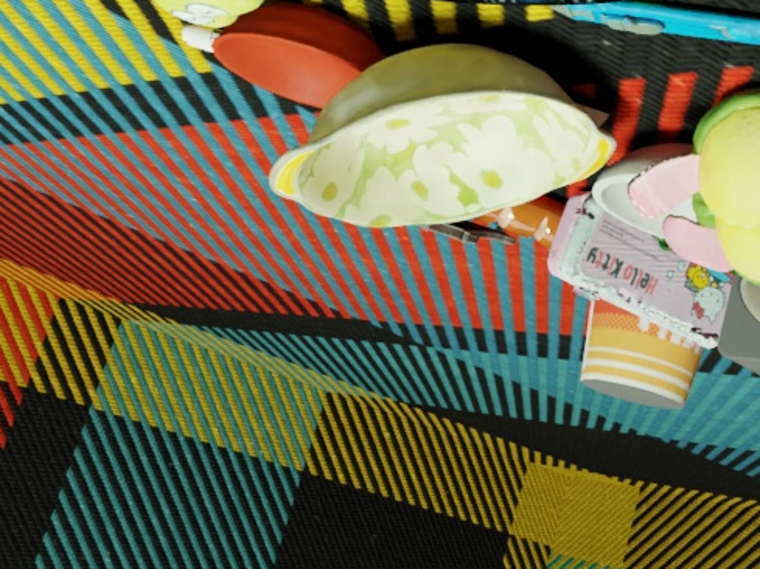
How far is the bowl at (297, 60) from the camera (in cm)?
92.4
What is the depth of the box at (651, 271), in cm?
116.2
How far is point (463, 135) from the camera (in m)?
0.86
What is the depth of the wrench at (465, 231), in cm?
119.1
